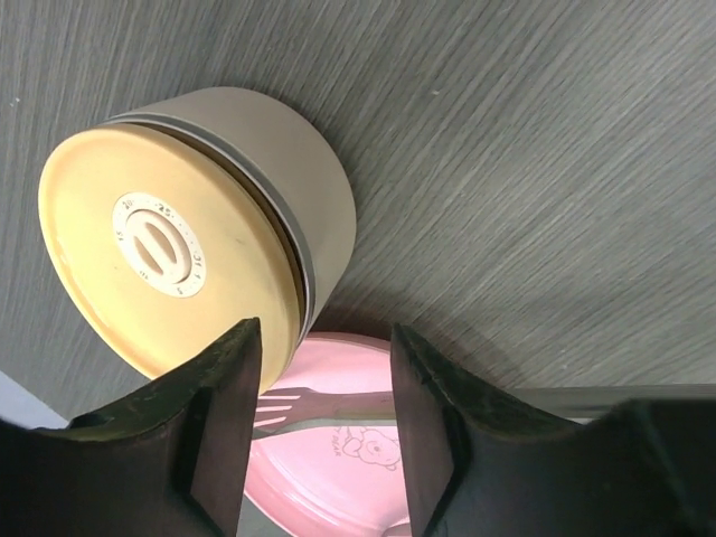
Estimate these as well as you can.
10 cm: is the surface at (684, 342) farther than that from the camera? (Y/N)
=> Y
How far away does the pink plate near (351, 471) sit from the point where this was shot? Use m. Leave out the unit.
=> 0.315
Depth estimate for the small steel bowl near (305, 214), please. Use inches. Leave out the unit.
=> 6.5
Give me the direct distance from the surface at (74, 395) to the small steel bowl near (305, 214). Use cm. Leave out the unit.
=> 34.4
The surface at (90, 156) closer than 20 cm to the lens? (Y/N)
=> Y
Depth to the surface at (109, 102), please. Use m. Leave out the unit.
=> 0.236
